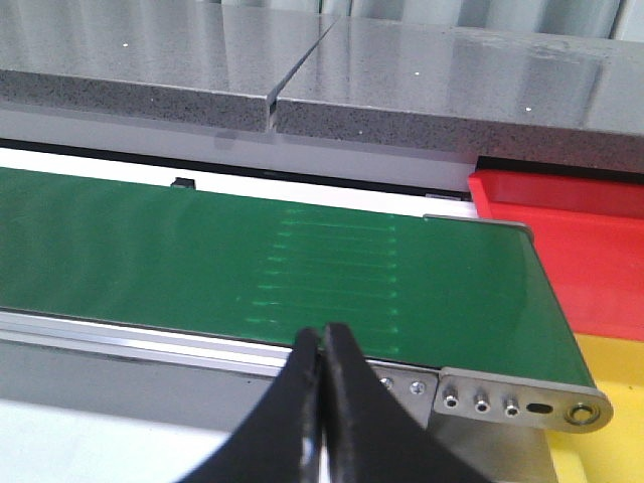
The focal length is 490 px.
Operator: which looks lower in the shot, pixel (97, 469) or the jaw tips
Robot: pixel (97, 469)
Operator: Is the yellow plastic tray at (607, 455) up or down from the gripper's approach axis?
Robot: down
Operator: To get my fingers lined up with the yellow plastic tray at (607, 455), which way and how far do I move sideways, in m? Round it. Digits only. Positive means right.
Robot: 0.16
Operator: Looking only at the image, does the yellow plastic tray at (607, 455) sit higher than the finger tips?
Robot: no
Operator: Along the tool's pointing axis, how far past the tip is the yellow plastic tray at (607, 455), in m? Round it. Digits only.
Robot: 0.12
